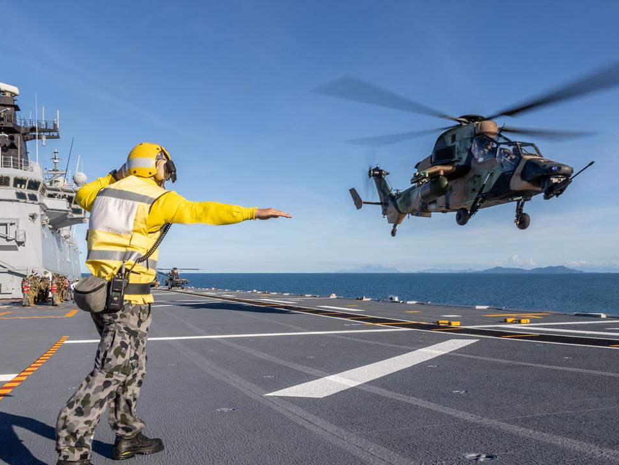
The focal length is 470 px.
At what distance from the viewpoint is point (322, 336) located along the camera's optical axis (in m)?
10.9

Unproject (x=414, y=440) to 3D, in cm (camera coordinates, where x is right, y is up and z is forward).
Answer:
(81, -160, 362)

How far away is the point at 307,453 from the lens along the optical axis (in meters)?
3.43

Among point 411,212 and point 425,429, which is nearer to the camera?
point 425,429

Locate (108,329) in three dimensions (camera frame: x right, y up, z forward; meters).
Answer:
(-1.44, -0.69, 3.35)

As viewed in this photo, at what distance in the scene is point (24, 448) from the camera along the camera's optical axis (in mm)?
3746

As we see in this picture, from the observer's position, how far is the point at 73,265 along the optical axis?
49.2 meters

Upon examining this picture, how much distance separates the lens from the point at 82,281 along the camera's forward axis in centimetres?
321

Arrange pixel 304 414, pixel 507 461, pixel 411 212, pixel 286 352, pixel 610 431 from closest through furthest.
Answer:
pixel 507 461 → pixel 610 431 → pixel 304 414 → pixel 286 352 → pixel 411 212

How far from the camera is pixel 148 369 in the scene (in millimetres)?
7061

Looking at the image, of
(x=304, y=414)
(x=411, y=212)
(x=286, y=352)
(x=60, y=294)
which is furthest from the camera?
(x=60, y=294)

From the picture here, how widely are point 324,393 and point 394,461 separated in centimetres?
215

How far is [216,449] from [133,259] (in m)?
1.57

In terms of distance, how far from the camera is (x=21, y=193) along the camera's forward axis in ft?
111

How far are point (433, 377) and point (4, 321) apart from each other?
633 inches

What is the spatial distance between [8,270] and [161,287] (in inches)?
1047

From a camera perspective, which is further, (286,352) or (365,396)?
(286,352)

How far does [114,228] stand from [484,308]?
20011 millimetres

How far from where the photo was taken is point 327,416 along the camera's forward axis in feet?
14.3

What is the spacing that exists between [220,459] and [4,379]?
4.86m

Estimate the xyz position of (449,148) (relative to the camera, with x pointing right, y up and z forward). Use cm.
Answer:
(549, 330, 1849)

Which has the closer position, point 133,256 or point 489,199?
point 133,256

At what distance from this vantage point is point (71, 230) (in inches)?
1961
